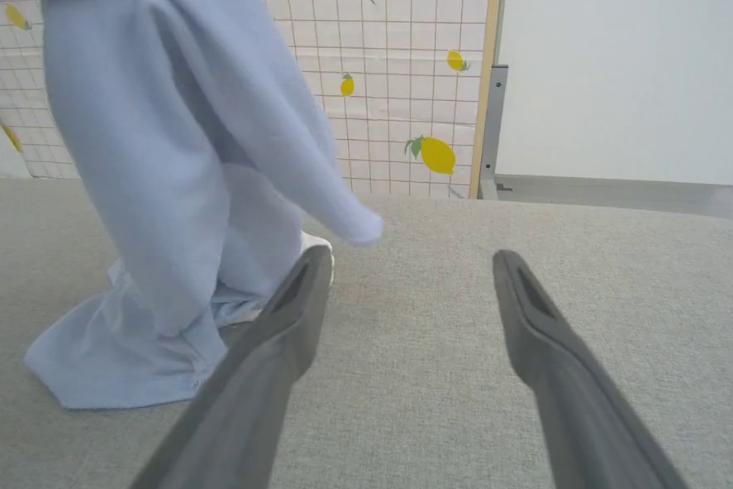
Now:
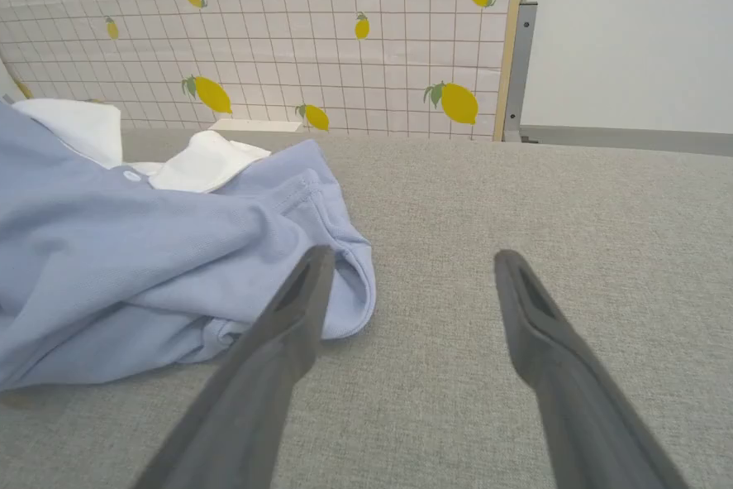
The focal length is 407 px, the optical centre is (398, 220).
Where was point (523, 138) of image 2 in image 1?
[498, 186]
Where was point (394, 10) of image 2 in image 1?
[377, 71]
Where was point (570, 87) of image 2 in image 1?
[540, 140]
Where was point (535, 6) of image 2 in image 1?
[506, 68]
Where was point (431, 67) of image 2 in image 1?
[411, 122]
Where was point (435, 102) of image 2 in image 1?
[416, 153]
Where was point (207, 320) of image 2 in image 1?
hidden
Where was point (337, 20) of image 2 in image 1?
[324, 79]
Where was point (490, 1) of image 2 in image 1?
[465, 65]
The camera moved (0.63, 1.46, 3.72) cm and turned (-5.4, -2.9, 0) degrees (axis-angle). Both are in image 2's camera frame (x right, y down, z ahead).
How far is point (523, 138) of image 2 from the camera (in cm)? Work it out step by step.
In image 1: (498, 186)
Lens distortion: small
With the camera's turn undone = (498, 186) rotated by (5.4, 2.9, 0) degrees = (522, 146)
Shift in y = 146 - 138 = 8 px, too small to triangulate
Depth by eye ~ 109.1 cm
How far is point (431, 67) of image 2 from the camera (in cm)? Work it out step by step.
In image 1: (411, 122)
Lens distortion: small
With the camera's turn undone = (411, 122) rotated by (5.4, 2.9, 0) degrees = (432, 80)
Shift in y = 80 - 67 = 13 px
Pixels from centre = 80 - 220 = -140 px
Depth = (focal length * move down - pixels from centre * move ahead) / shift = (407 * 1.46 - (-140) * 3.72) / 13 = (594.22 - (-520.8)) / 13 = 1115.02 / 13 = 85.8 cm
